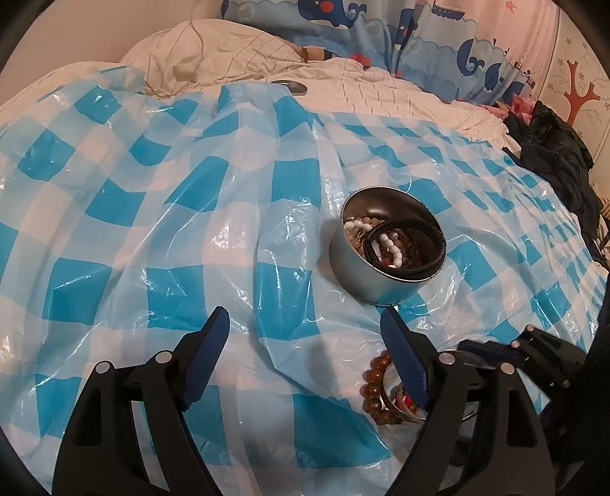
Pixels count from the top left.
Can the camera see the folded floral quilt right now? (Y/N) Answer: N
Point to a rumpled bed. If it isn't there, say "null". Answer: (400, 99)
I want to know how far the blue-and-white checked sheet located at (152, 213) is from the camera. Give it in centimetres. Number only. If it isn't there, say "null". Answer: 18.2
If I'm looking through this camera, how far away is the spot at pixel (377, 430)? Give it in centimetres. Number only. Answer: 10.7
